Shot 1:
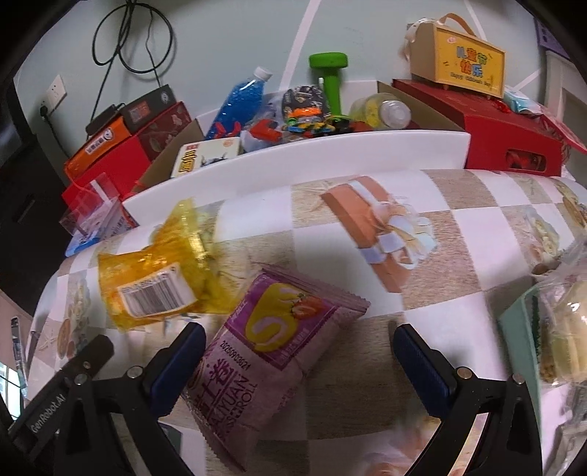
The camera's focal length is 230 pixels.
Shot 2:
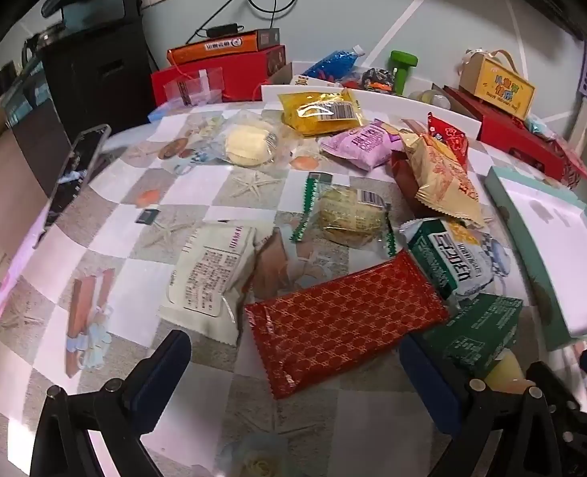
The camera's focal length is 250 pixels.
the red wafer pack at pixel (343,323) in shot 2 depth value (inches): 5
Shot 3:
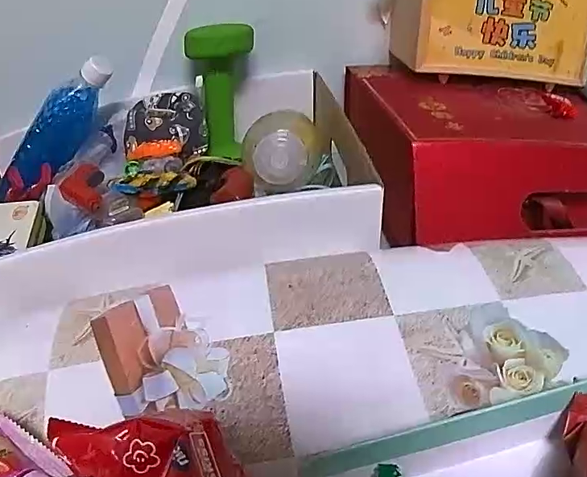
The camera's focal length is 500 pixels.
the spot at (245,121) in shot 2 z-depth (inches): 9
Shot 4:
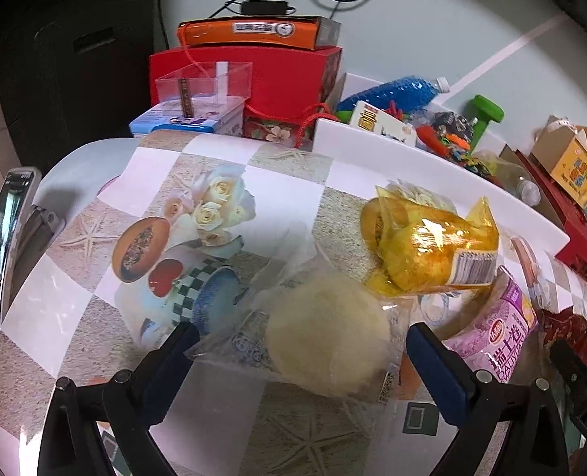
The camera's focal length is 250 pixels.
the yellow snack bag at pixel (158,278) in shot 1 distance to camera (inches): 4
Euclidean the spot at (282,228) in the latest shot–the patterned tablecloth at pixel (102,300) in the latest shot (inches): 5
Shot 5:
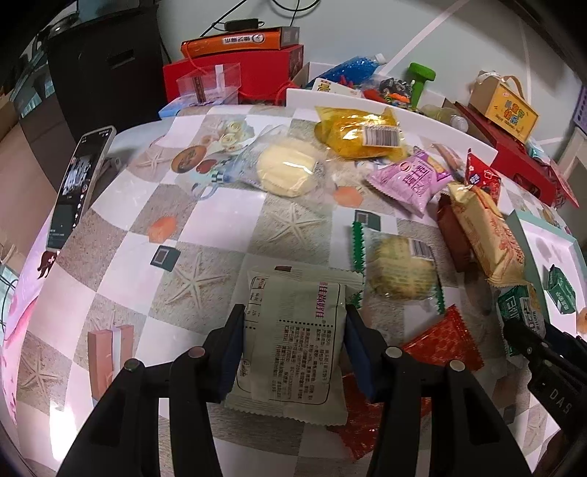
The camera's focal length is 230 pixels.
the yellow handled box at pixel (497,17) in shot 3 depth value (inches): 17
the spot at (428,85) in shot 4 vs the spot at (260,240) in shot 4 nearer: spot at (260,240) in shot 4
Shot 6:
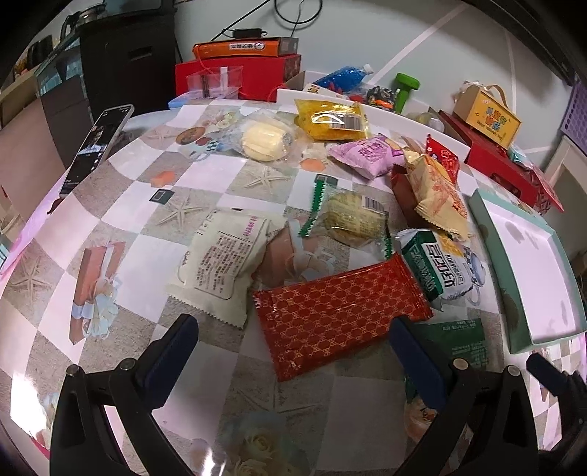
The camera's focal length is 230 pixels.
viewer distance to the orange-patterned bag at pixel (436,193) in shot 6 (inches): 6
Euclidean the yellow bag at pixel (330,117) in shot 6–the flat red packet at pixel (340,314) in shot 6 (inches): 9
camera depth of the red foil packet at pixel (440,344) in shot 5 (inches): 5
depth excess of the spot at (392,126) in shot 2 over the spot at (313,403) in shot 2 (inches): 5
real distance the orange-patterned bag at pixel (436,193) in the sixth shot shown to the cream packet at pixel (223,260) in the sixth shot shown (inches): 7
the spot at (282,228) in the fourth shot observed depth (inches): 6
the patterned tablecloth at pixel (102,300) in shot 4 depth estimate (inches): 5
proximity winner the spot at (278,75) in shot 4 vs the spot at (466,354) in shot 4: spot at (466,354) in shot 4
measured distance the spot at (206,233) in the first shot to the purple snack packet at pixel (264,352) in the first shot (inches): 4
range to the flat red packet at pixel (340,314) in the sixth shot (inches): 6
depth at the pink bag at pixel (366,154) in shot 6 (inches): 9
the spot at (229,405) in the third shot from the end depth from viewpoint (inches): 4
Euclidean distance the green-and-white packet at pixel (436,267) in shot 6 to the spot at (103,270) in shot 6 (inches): 11
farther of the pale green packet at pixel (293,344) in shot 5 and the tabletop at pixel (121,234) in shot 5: tabletop
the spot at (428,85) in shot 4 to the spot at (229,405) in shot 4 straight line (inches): 20
